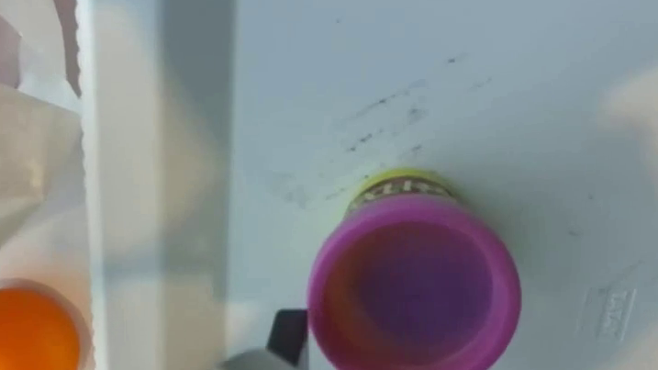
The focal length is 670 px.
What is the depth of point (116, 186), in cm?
19.9
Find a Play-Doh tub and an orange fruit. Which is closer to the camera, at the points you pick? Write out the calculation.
Play-Doh tub: pixel (413, 297), depth: about 16.6 cm
Orange fruit: pixel (4, 355), depth: about 35.2 cm
Compare the depths: 16.6 < 35.2
Answer: Play-Doh tub
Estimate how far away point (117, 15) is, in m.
0.181
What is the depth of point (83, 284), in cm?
38.0
